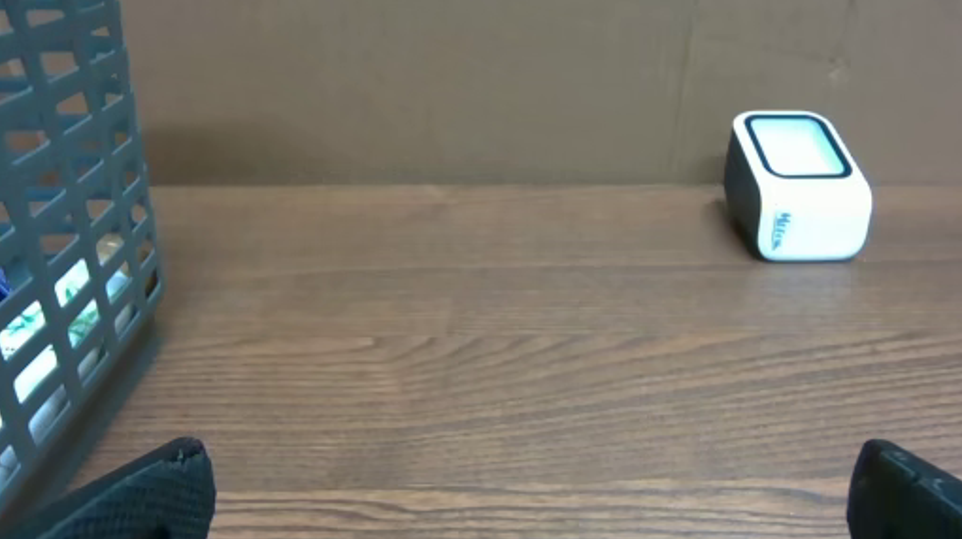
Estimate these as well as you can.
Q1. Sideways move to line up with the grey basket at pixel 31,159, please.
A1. Probably 21.4 centimetres left.

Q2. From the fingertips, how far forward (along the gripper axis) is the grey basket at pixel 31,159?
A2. 18.6 centimetres more.

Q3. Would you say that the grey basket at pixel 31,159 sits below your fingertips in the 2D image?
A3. No.

